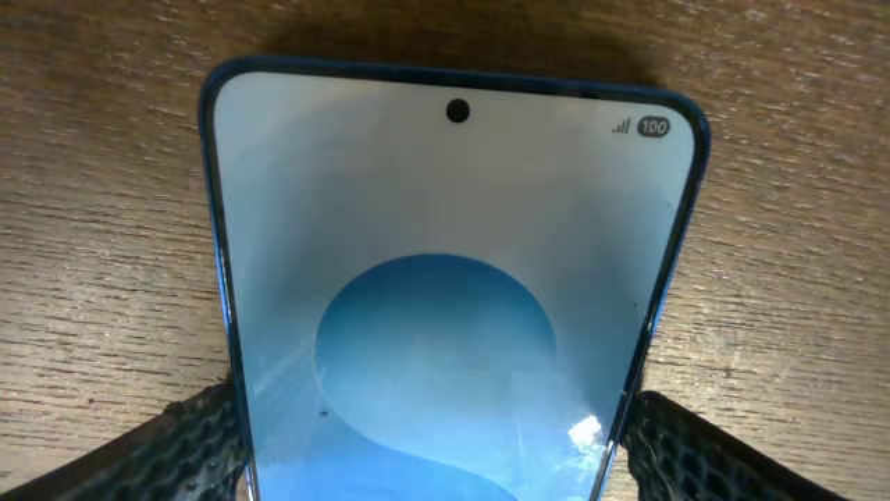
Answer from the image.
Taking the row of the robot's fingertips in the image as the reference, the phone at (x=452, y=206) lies above it.
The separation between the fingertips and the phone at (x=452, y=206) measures 0.047 m.
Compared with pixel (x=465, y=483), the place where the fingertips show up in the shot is higher.
